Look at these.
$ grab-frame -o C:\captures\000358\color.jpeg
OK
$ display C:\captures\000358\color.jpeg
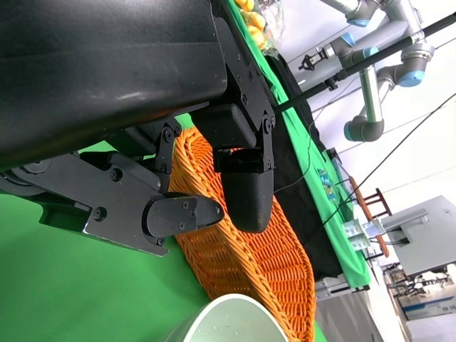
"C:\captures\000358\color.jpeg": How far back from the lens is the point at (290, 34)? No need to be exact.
1.7 meters

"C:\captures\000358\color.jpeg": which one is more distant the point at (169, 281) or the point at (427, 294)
The point at (427, 294)

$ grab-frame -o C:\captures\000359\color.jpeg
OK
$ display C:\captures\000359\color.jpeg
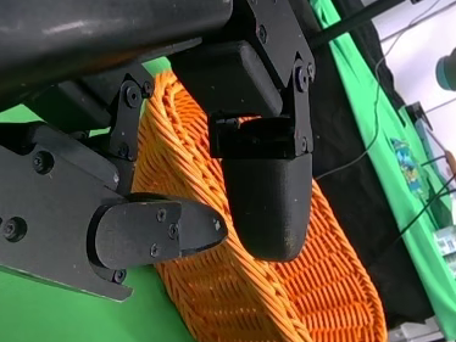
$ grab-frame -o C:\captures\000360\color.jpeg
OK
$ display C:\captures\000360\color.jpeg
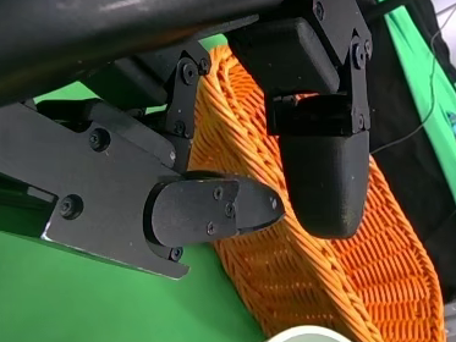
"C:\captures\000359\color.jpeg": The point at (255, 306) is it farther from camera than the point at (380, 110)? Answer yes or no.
No

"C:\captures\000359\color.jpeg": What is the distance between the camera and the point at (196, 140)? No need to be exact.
0.4 meters

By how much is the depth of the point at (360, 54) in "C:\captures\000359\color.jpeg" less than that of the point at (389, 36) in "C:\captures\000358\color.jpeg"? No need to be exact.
0.4 meters

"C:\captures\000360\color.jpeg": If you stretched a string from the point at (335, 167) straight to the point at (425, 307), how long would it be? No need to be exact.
0.4 meters

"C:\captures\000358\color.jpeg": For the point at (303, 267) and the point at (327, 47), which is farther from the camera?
The point at (327, 47)

